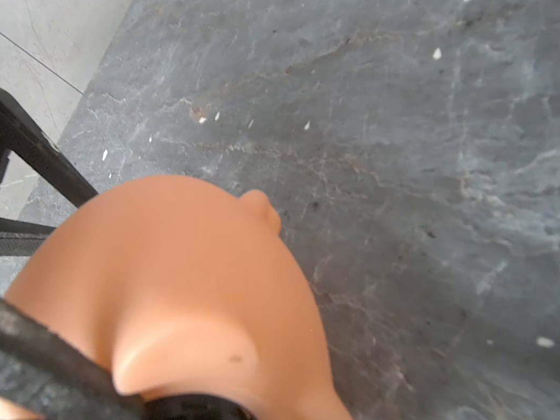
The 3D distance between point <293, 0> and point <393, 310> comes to 188 millimeters.
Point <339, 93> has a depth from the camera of 192 millimeters.
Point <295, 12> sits 235 millimeters from the camera.
